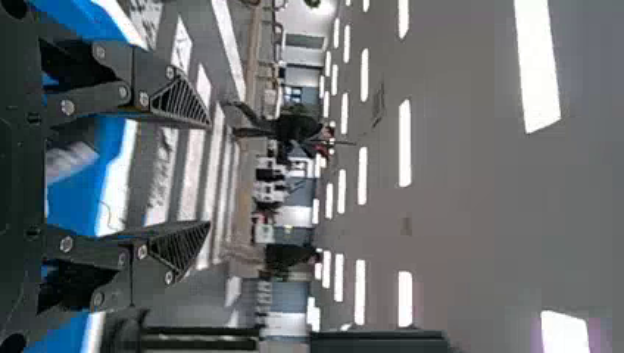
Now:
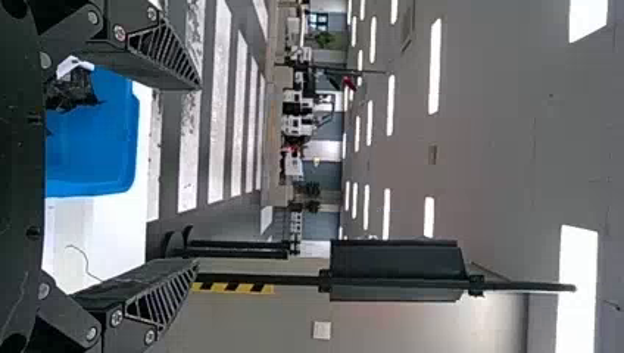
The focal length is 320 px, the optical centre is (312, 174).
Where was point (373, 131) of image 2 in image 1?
[345, 199]
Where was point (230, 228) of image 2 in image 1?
[192, 306]
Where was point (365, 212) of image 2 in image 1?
[338, 283]
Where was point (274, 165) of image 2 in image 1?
[244, 232]
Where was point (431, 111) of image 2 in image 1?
[403, 183]
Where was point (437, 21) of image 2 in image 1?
[405, 102]
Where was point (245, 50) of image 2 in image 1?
[221, 120]
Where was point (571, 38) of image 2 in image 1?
[528, 129]
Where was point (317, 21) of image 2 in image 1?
[291, 93]
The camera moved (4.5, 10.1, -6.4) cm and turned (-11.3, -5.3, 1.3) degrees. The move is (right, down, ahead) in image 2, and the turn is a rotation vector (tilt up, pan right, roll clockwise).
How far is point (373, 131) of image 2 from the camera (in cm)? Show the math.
Match in image 1: (345, 199)
Lens distortion: small
Corrected for the turn = (345, 199) rotated by (11.3, 5.3, -1.3) degrees = (375, 134)
Disparity in y = 134 − 131 = 3 px, too small to triangulate
Depth by eye ≈ 736.3 cm
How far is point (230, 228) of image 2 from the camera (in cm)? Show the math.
Match in image 1: (192, 306)
Lens distortion: small
Corrected for the turn = (192, 306) rotated by (11.3, 5.3, -1.3) degrees = (233, 236)
Disparity in y = 236 − 228 = 8 px, too small to triangulate
Depth by eye ≈ 381.5 cm
